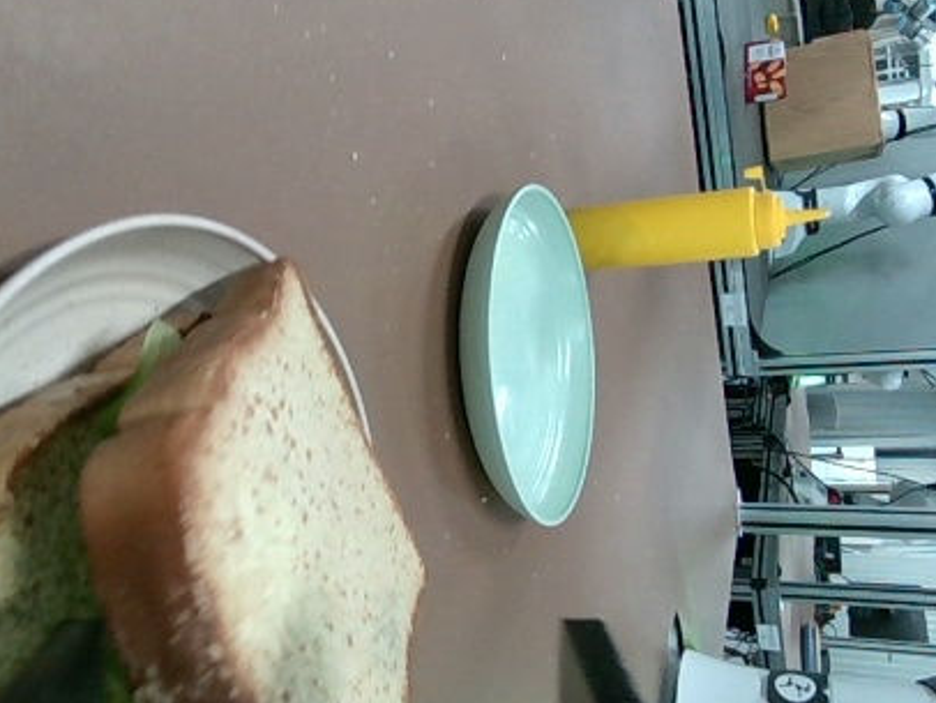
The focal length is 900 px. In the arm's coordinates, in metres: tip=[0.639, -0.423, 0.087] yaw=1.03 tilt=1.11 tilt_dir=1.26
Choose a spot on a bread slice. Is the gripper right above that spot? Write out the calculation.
Bread slice: pixel (257, 570)
Where the gripper would land: (277, 639)
Offset right in the picture: about -0.001 m
Offset up in the picture: about 0.013 m
Picture right, in the arm's axes = (cos(yaw), sin(yaw)) = (cos(1.03), sin(1.03)) = (0.515, 0.857)
Picture up, in the arm's axes = (-sin(yaw), cos(yaw)) = (-0.857, 0.515)
Move = offset right * picture right + offset up * picture up = -0.001 * (0.515, 0.857) + 0.013 * (-0.857, 0.515) = (-0.012, 0.006) m
Goal = tip + move = (0.639, -0.423) + (-0.012, 0.006) = (0.627, -0.417) m
Length of the move = sqrt((-0.012)^2 + 0.006^2) = 0.013 m
Lined up (within 0.02 m)? 0.013 < 0.02, so yes
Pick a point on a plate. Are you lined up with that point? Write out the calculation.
Plate: pixel (529, 374)
Where the gripper would land: (277, 639)
Offset right in the picture: about 0.393 m
Offset up in the picture: about 0.066 m
Picture right, in the arm's axes = (cos(yaw), sin(yaw)) = (cos(1.03), sin(1.03)) = (0.515, 0.857)
Picture up, in the arm's axes = (-sin(yaw), cos(yaw)) = (-0.857, 0.515)
Move = offset right * picture right + offset up * picture up = 0.393 * (0.515, 0.857) + 0.066 * (-0.857, 0.515) = (0.146, 0.371) m
Goal = tip + move = (0.639, -0.423) + (0.146, 0.371) = (0.785, -0.052) m
Length of the move = sqrt(0.146^2 + 0.371^2) = 0.399 m
Lined up (within 0.02 m)? 0.399 >= 0.02, so no
